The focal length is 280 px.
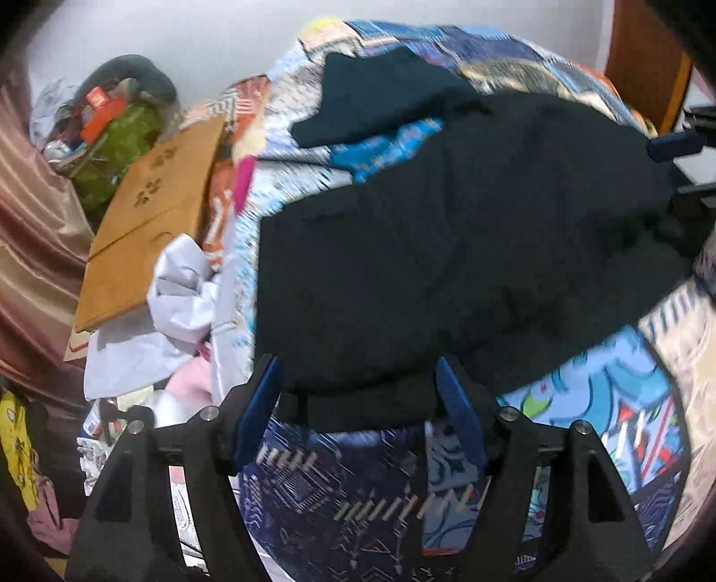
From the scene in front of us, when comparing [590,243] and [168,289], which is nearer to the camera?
[590,243]

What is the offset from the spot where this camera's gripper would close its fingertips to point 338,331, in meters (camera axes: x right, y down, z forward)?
(-0.011, -0.011, 0.025)

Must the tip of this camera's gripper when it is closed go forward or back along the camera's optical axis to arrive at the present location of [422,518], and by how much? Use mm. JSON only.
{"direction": "back", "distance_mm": 40}

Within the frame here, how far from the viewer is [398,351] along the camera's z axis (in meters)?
0.138

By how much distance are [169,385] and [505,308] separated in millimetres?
394

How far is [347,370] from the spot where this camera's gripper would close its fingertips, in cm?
1.7

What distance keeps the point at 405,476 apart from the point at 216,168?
1.783 feet

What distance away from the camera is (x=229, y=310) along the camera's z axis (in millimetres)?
229

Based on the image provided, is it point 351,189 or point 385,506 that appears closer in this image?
point 385,506

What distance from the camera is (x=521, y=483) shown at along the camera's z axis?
0.142ft

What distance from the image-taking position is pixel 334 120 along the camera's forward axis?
1.048 feet

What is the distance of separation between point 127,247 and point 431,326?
483 millimetres

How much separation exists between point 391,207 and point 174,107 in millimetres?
1621

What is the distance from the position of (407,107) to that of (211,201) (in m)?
0.338

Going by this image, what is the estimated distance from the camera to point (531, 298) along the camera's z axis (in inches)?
4.71

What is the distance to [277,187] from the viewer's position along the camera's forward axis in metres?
0.277

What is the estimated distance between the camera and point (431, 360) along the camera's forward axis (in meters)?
0.133

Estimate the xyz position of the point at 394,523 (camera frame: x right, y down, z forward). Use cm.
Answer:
(1.7, 11.3, 9.7)

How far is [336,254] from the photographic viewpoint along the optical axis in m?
0.187

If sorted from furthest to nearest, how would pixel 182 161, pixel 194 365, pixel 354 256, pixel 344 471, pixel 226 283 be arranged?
pixel 182 161 > pixel 194 365 > pixel 226 283 > pixel 354 256 > pixel 344 471

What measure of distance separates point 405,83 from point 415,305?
13.98 inches

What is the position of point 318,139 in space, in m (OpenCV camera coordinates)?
(-0.051, -0.189, 0.307)

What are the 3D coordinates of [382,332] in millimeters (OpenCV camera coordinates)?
(13, 23, 145)

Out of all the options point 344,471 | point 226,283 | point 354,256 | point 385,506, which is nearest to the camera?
point 385,506

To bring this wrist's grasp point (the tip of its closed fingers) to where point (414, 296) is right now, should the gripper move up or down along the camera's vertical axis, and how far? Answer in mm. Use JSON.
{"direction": "up", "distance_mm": 31}

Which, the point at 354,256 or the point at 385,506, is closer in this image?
the point at 385,506

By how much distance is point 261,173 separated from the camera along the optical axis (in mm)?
277
